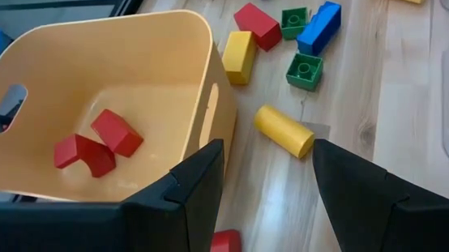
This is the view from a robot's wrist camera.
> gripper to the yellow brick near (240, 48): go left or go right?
left
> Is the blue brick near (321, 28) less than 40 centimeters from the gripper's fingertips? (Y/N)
Y
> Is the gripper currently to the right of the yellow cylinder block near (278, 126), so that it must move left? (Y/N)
N
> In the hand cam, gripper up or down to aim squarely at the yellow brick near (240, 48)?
up
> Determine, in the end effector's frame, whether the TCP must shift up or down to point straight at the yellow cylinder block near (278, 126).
down
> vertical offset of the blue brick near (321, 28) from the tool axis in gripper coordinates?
3.9 centimeters up
